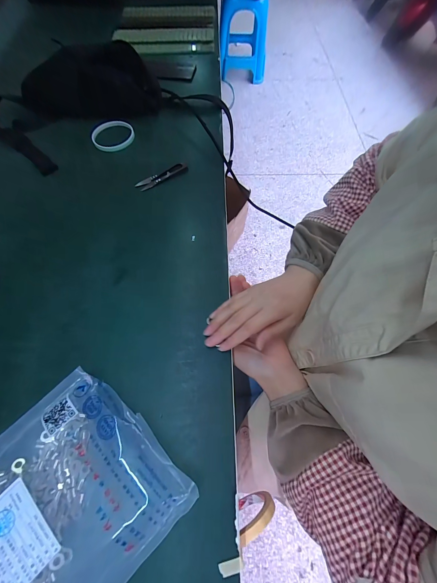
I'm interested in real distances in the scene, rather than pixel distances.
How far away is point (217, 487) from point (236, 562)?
60 mm

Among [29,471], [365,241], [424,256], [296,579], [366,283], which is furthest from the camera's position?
[296,579]

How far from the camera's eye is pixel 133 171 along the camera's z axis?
449 millimetres

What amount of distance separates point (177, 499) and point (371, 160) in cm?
46.8

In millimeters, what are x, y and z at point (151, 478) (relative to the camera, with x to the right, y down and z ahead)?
(-66, 182, 236)

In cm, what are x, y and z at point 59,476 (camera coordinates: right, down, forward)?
(-16.8, 19.5, 25.4)

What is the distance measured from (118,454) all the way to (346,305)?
26.4cm

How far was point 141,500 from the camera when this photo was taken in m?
0.23

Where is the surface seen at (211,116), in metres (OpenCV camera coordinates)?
(-0.016, -0.395, 0.545)

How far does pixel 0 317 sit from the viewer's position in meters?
0.33

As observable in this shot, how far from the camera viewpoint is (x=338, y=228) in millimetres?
323

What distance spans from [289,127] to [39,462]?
2.03 metres

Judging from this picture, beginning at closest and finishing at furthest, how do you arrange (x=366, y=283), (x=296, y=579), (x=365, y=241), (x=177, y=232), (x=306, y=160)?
1. (x=366, y=283)
2. (x=365, y=241)
3. (x=177, y=232)
4. (x=296, y=579)
5. (x=306, y=160)

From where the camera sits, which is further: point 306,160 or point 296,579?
point 306,160

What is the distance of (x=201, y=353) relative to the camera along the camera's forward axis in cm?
31.4

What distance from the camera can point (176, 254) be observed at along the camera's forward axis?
37.5 centimetres

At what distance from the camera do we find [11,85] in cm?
66.7

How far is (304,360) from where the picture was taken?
0.32 m

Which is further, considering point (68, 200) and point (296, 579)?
point (296, 579)

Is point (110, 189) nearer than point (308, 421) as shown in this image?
No

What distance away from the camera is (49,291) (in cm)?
35.3

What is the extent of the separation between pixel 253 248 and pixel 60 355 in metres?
1.08

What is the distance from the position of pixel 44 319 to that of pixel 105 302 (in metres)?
0.09
